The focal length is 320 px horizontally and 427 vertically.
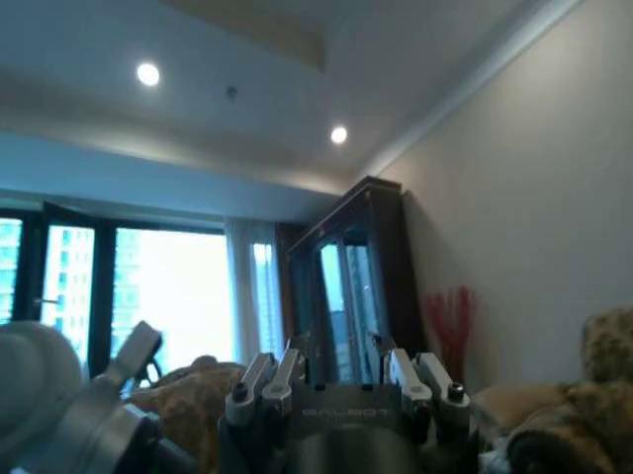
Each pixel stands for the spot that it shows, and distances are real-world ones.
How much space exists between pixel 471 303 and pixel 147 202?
2.960 metres

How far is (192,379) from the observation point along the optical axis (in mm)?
1582

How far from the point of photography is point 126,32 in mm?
1900

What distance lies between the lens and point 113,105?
2.366 m

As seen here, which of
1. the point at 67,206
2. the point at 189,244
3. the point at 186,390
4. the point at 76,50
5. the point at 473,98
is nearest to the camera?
the point at 186,390

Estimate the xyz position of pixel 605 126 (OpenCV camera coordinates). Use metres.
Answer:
(1.599, -0.487, 1.785)

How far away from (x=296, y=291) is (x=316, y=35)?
2264mm

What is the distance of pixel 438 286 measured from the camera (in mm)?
2644

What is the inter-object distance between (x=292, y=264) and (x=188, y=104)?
6.524ft

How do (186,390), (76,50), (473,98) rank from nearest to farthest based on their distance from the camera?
(186,390)
(76,50)
(473,98)

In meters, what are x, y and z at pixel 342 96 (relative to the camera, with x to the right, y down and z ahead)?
(0.191, -0.908, 2.651)

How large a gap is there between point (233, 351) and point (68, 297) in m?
1.671

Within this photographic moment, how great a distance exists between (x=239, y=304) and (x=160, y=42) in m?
2.387

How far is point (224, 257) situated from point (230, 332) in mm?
689

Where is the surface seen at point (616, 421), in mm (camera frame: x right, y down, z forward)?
(1065, 480, 1148)

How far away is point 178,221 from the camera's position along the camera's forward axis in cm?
370.9

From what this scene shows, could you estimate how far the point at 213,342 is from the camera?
12.166 feet

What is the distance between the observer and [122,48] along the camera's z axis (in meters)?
1.985

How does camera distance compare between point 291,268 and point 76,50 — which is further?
point 291,268

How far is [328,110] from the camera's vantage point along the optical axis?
2.759 m

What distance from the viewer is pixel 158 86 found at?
2.269 metres

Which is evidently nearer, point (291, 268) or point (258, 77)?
point (258, 77)

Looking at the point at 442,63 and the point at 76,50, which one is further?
the point at 442,63
